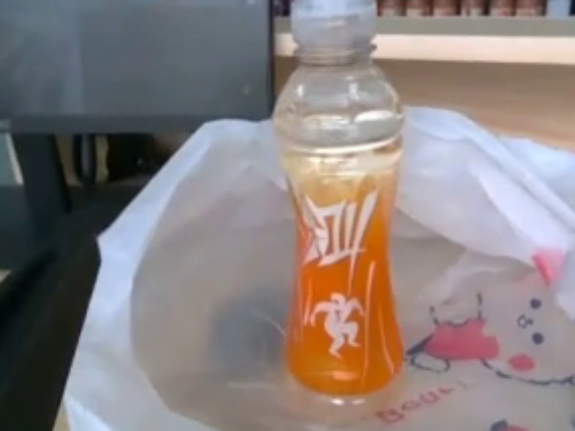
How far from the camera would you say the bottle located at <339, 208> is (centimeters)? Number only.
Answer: 31.2
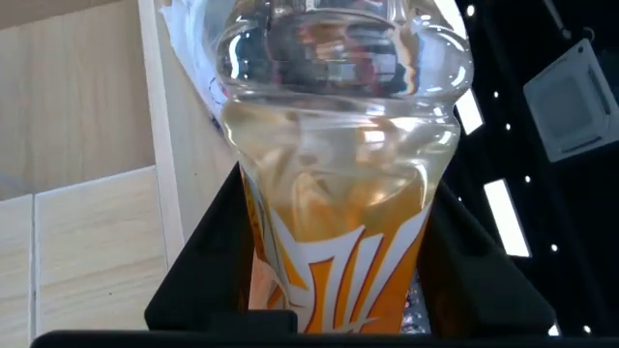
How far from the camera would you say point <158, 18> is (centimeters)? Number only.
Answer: 36.0
